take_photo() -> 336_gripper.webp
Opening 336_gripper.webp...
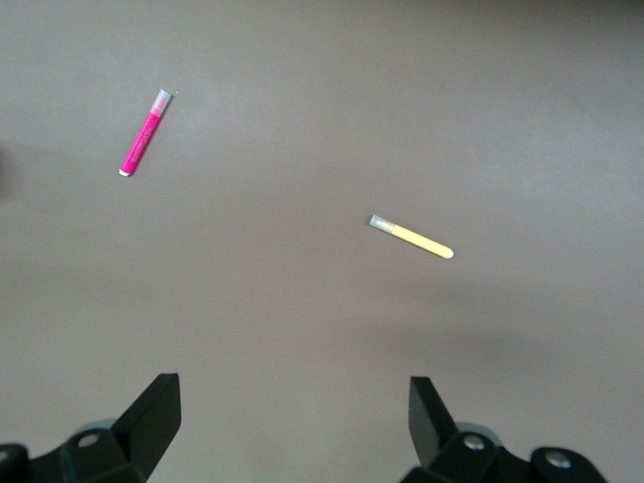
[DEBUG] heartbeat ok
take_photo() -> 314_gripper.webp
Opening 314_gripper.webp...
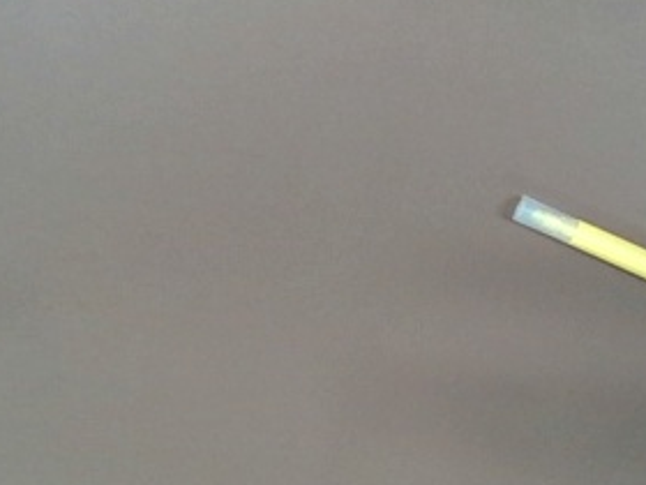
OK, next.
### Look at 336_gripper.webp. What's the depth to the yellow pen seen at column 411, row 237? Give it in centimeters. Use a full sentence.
The camera is separated from the yellow pen seen at column 411, row 237 by 57.8 centimetres.

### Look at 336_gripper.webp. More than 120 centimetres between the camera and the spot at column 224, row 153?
No

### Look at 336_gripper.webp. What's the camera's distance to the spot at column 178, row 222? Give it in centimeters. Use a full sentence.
Looking through the camera, the spot at column 178, row 222 is about 57.6 centimetres away.

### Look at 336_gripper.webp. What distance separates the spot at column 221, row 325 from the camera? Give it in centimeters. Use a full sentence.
The depth at the spot at column 221, row 325 is 60.4 centimetres.

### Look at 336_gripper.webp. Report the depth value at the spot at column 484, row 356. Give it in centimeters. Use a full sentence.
From the lens, the spot at column 484, row 356 is about 61.8 centimetres away.

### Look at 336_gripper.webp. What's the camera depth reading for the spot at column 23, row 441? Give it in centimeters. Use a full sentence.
The distance between the lens and the spot at column 23, row 441 is 63.4 centimetres.

